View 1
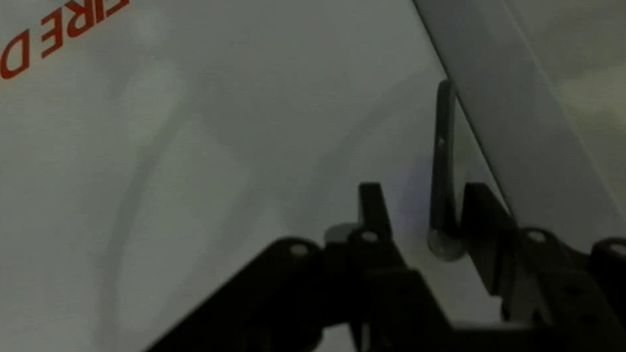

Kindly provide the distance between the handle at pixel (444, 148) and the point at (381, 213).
5.5 cm

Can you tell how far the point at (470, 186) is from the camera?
16.1 cm

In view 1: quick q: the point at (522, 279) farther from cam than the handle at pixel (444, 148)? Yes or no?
No

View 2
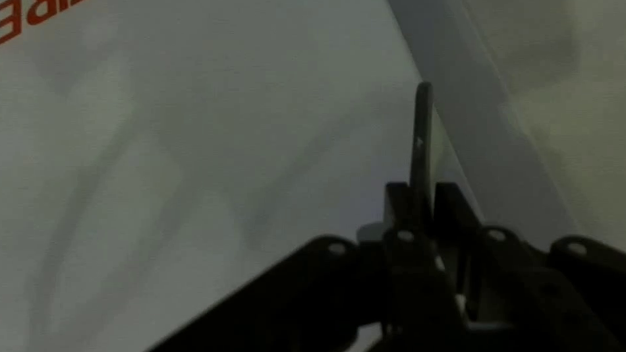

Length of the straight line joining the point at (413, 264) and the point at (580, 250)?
4.3 cm

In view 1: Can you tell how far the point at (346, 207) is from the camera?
22.3 cm

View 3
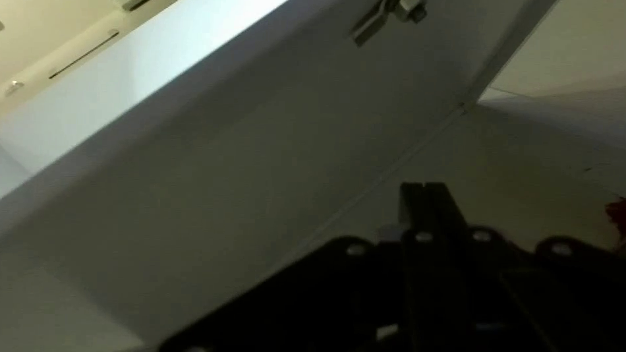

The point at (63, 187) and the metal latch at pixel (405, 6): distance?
14.3 cm

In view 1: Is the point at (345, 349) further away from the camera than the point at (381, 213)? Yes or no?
Yes

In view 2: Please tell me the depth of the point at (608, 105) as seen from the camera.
29.3 cm

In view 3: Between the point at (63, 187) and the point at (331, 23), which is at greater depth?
The point at (331, 23)

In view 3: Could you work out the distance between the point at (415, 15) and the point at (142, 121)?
11.9 cm

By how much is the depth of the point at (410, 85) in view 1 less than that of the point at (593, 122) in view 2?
6.8 cm

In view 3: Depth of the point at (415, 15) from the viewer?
20.2 cm

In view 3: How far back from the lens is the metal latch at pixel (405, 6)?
19.6 cm

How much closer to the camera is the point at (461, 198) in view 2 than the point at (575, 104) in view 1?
13.1 cm

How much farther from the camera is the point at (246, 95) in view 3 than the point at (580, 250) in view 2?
6.9 cm

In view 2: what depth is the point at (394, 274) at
10.4 cm

